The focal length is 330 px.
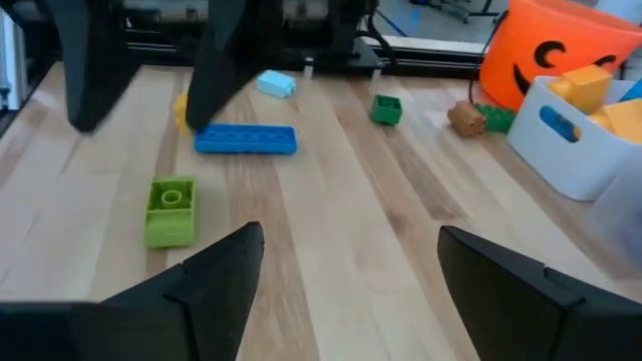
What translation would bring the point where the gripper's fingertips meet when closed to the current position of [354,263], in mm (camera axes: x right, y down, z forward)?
(15, 43, 140)

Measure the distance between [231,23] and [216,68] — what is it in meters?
0.024

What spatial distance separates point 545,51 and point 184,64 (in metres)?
0.466

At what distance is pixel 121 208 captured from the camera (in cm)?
24.9

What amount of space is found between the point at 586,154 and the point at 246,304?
0.379m

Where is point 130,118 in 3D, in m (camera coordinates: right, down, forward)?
(-0.193, -0.064, 0.330)

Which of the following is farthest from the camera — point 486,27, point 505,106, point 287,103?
point 486,27

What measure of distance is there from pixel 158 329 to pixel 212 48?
0.437 ft

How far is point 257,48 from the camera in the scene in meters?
0.179

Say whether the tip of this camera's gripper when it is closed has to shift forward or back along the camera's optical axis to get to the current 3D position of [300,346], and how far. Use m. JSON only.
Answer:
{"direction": "forward", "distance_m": 0.089}

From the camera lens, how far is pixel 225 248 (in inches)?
3.31

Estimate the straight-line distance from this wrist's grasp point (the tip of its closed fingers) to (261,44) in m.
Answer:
0.125

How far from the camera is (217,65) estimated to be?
0.148 m

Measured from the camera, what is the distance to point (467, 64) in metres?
0.561

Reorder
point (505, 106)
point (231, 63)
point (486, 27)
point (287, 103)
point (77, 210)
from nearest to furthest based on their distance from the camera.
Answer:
point (231, 63)
point (77, 210)
point (287, 103)
point (505, 106)
point (486, 27)

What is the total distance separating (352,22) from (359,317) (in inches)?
15.22

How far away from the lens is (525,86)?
444 mm

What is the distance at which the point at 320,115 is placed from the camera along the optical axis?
1.293ft

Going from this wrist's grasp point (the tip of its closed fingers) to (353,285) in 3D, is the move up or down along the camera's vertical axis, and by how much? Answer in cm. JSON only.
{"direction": "down", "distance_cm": 5.6}

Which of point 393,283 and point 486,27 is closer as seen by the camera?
point 393,283

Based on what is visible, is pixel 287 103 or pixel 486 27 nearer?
pixel 287 103

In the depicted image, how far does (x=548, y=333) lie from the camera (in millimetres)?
62

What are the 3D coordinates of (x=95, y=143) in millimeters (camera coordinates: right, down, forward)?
(-206, -35, 296)

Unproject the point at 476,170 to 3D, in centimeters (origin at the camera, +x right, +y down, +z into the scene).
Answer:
(17.5, -1.2, 36.5)

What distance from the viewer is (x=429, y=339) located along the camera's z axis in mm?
215

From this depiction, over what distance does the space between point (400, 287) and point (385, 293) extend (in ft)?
0.046

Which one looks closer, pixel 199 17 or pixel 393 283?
pixel 199 17
